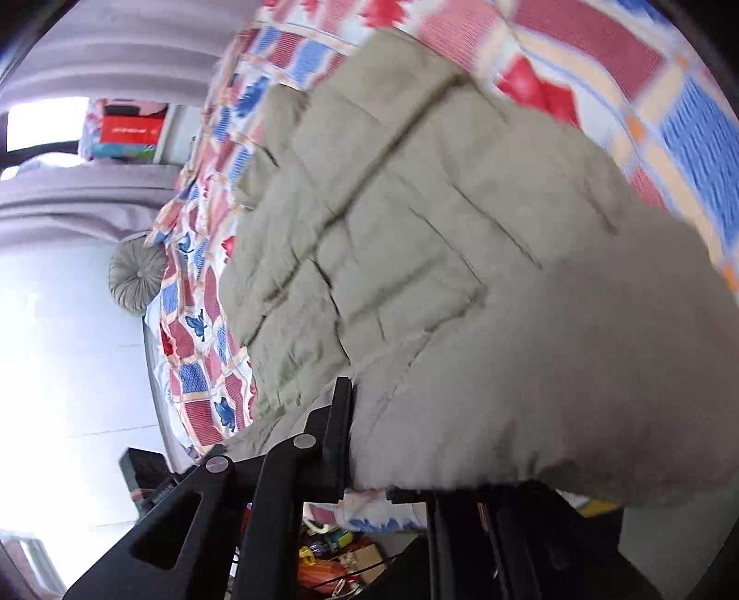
Question: What's the depth to the jacket seen at x=415, y=240 in centimetres? A rough figure will do.
Answer: Roughly 22 cm

Question: Need to know how much deeper the grey round cushion seen at x=136, y=273 is than the bedspread seen at x=202, y=360. [centimetres] A rough figure will do.
Answer: Roughly 20 cm

Question: Could you tell me how far apart the grey round cushion seen at x=136, y=273 and the bedspread seen at x=202, y=360 really are in centimetres? A rough figure will do.
Answer: Roughly 65 cm

Question: What's the difference between how far the surface at x=368, y=204 is and how far the surface at x=525, y=218 is from the camera in centimetres? A rough figure will do.
Answer: Roughly 11 cm

Question: How far away does the surface at x=226, y=362 sit from the point where this was shot in centimetres? A rough figure will do.
Answer: Roughly 64 cm

Question: Find the real distance, not the image one, between the jacket seen at x=415, y=240 and the surface at x=441, y=202. [centimetres] A rough figure will do.
Answer: Roughly 4 cm

Question: In the actual world, the surface at x=525, y=218 is how far from the surface at x=206, y=349 in centimetres? A rough figure will do.
Answer: Roughly 86 cm

Question: what is distance between the surface at x=368, y=204 and the surface at x=330, y=472
[centimetres] A rough figure will do.
Answer: Roughly 24 cm

